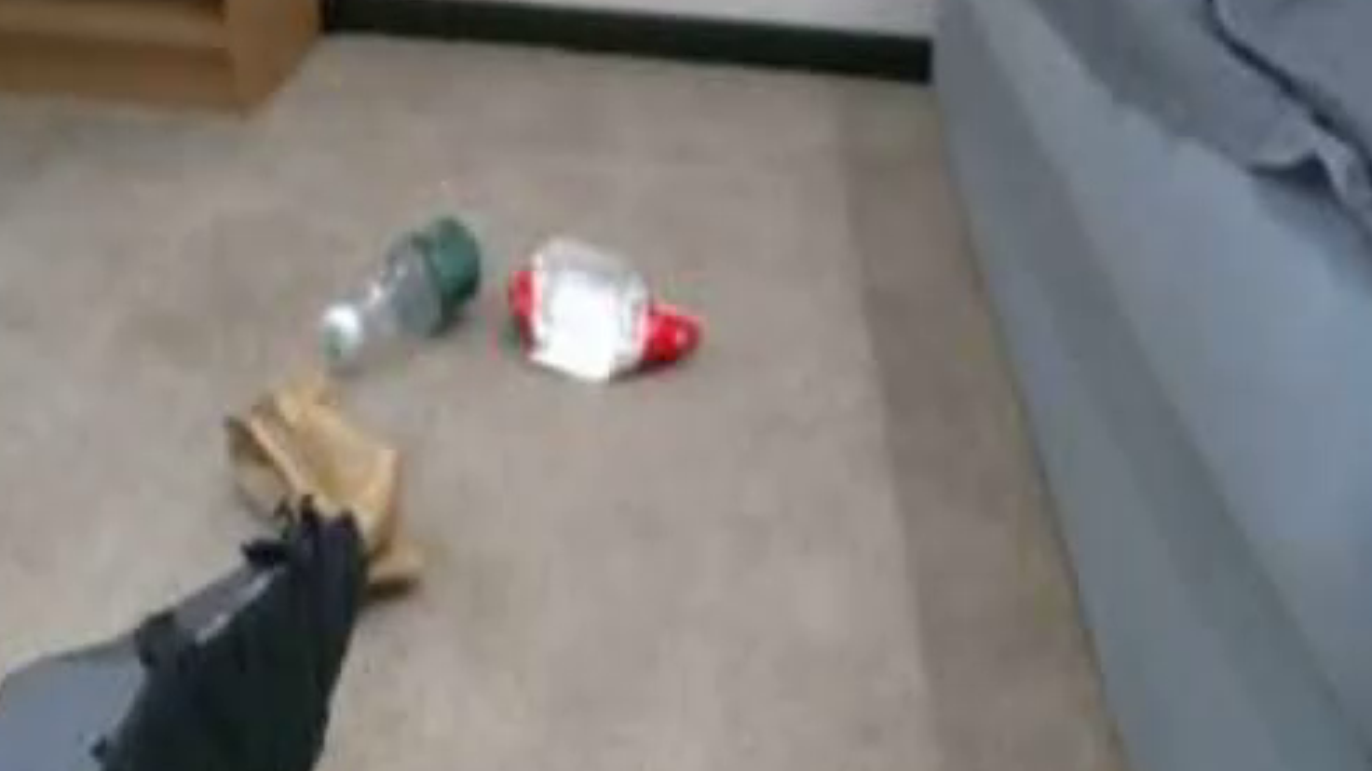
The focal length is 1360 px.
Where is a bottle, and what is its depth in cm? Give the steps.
Position in the image: (434, 272)
Endpoints: (333, 369), (472, 236)
Size in the image = sqrt((472 - 333)^2 + (369 - 236)^2) = 192 px
Actual size ≈ 15.0 cm
Depth = focal length * actual size / size in the image = 1360 * 15.0 / 192 = 106.2 cm
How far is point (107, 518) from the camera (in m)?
0.90
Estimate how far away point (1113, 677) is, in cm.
82.6
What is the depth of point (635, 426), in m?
1.06
